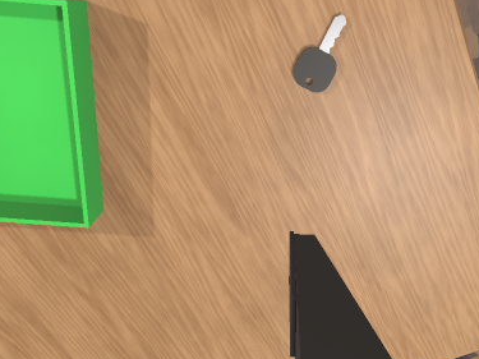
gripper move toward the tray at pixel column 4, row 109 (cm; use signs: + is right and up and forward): (-12, 0, 17)
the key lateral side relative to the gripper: right
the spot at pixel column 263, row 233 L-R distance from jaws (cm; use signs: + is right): 3
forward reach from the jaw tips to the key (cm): 18
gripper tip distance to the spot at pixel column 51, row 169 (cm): 20
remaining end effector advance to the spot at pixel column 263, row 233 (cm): 18
